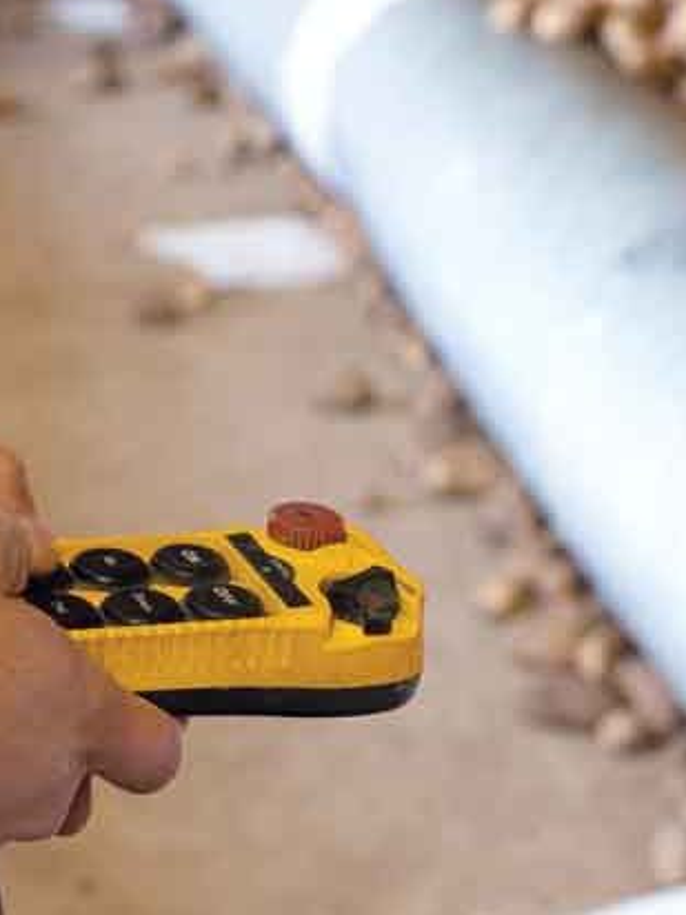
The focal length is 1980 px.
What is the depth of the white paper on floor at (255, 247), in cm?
224.6
